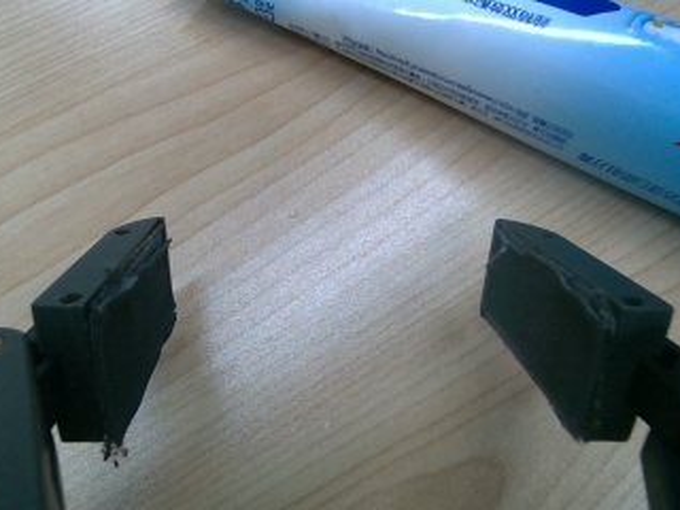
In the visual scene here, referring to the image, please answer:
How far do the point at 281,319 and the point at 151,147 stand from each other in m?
0.063

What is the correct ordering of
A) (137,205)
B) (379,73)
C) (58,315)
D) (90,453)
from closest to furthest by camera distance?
1. (58,315)
2. (90,453)
3. (137,205)
4. (379,73)

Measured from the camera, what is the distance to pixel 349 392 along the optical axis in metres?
0.108

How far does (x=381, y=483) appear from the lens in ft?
0.333

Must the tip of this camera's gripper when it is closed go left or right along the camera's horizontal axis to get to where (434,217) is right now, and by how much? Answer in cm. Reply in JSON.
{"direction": "right", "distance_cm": 2.5}

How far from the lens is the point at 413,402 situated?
10.8cm

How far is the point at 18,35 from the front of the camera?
13.9 cm

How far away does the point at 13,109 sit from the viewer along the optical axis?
12.8 cm

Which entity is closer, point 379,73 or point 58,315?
point 58,315

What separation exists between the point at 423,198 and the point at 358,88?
0.041 meters

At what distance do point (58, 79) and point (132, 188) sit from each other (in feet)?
0.156

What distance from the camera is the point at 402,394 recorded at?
0.109 m

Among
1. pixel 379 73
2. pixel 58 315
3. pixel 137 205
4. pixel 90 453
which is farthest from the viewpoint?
pixel 379 73

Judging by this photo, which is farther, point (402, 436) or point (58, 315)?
point (402, 436)

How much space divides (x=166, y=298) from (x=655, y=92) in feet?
0.381

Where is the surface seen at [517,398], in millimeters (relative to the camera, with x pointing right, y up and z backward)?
(41, -33, -111)

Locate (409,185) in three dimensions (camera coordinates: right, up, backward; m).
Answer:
(0.019, 0.019, -0.130)

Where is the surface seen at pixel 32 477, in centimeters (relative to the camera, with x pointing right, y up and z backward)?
(-3.1, -2.3, -4.4)

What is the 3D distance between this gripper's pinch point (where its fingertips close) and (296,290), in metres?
0.014

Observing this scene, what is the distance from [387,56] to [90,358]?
107 mm

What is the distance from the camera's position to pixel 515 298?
0.304ft

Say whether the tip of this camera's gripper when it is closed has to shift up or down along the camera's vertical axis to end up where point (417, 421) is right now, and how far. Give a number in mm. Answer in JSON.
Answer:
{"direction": "down", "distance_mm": 36}

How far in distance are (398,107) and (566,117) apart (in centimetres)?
4.5

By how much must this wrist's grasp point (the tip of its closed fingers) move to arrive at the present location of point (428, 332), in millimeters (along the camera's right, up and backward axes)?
(21, -17, -3)

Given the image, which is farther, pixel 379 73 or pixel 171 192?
pixel 379 73

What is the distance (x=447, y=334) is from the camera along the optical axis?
115mm

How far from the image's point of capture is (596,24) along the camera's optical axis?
11.2 cm
